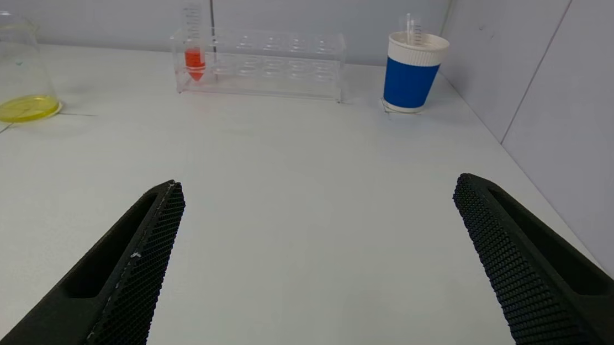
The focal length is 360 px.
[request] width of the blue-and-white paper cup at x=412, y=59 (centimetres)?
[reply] 6.2 cm
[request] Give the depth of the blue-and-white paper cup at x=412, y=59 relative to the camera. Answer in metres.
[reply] 0.449 m
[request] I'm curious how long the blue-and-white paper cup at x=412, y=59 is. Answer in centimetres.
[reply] 8.8 cm
